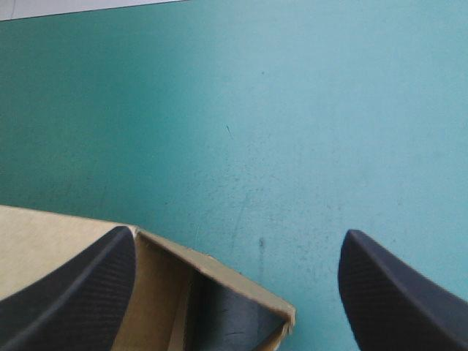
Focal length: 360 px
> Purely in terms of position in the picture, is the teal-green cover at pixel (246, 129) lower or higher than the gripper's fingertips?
Higher.
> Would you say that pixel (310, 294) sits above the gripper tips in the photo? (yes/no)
No.
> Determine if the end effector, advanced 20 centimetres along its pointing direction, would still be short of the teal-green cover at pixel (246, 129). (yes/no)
Yes.
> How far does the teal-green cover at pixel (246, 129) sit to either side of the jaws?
14 millimetres to the right.
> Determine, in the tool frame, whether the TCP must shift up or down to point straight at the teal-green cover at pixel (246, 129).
Down.
